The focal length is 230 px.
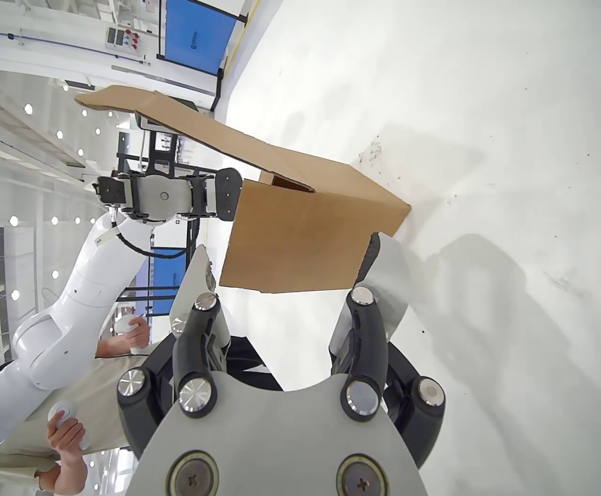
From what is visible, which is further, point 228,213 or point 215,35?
point 215,35

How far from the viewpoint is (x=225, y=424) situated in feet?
0.169

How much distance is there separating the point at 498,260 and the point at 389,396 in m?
0.084

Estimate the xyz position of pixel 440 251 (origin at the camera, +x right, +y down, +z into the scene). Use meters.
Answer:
(0.087, 0.007, 0.127)

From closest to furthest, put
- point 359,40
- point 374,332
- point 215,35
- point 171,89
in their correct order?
1. point 374,332
2. point 359,40
3. point 215,35
4. point 171,89

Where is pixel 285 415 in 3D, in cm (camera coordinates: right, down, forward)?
(-0.1, 4.3, 5.3)

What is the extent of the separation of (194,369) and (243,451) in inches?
1.04

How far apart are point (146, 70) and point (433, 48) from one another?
12.096ft

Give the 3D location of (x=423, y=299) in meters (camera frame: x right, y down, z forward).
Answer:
(0.082, 0.037, 0.134)

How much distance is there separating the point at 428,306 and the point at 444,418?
6.2cm

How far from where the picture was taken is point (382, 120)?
0.170 m

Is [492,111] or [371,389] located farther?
[492,111]

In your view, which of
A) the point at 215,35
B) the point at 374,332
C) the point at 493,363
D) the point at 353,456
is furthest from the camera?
the point at 215,35

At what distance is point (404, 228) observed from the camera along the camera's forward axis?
0.491 ft

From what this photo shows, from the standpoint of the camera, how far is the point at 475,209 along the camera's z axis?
11.1cm

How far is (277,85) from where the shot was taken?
14.11 inches

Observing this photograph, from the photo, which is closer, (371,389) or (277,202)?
(371,389)

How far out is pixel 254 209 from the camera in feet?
0.365

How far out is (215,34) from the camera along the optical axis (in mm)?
2393

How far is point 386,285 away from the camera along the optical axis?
0.090 meters

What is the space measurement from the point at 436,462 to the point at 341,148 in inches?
9.45

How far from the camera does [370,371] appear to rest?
0.062 meters

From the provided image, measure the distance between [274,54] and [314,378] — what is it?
0.484m
